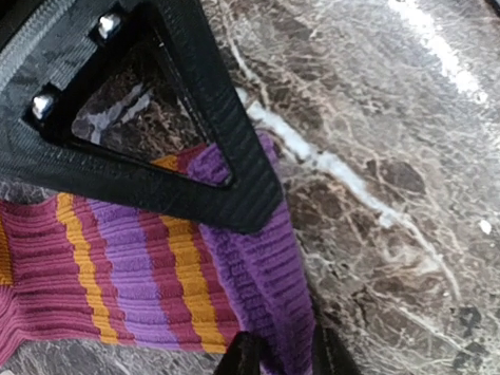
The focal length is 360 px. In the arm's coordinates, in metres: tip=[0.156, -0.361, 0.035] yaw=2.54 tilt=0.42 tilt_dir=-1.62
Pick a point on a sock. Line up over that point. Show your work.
Sock: at (260, 267)
Spot straight below the gripper: (291, 333)
Error right in the picture: about -0.009 m
Error up in the picture: about 0.020 m
Picture right, in the arm's axes = (cos(yaw), sin(yaw)) = (cos(2.54), sin(2.54)) = (-0.824, 0.566)
Picture up, in the arm's axes = (-sin(yaw), cos(yaw)) = (-0.566, -0.824)
Move = error right * picture right + error up * picture up = -0.009 * (-0.824, 0.566) + 0.020 * (-0.566, -0.824) = (-0.004, -0.022) m
Goal = tip + move = (0.156, -0.361) + (-0.004, -0.022) = (0.152, -0.383) m
Distance to move = sqrt((-0.004)^2 + (-0.022)^2) = 0.022 m
Lined up before moving (within 0.02 m)? 0.022 >= 0.02, so no
